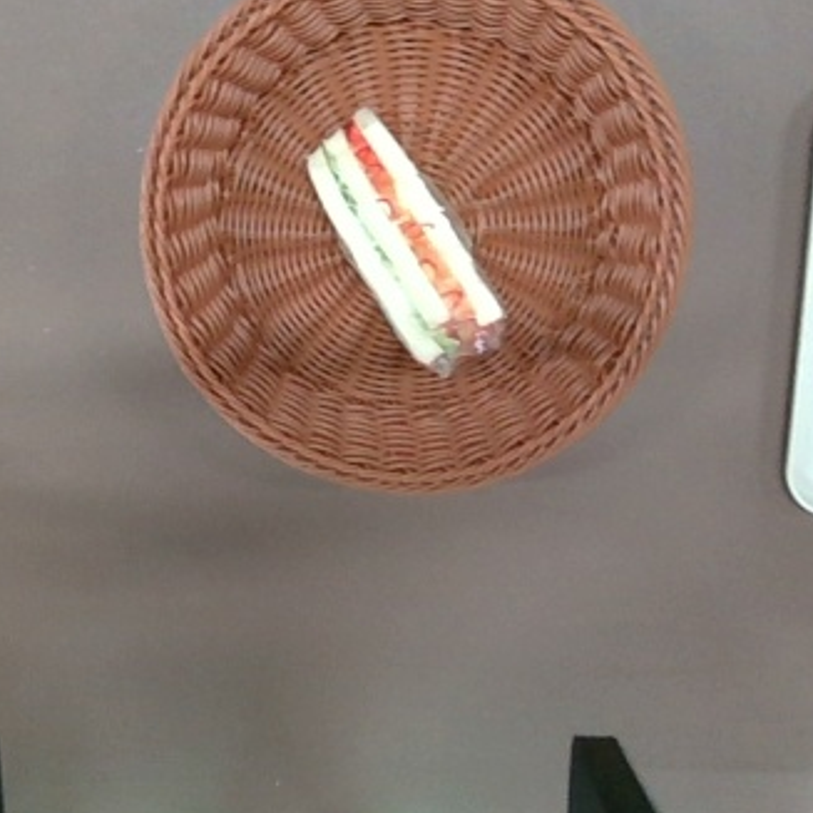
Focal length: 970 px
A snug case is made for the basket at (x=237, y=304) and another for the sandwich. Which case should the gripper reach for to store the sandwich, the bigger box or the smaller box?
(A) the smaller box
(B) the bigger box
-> (A)
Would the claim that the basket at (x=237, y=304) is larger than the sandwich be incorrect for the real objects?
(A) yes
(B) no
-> (B)
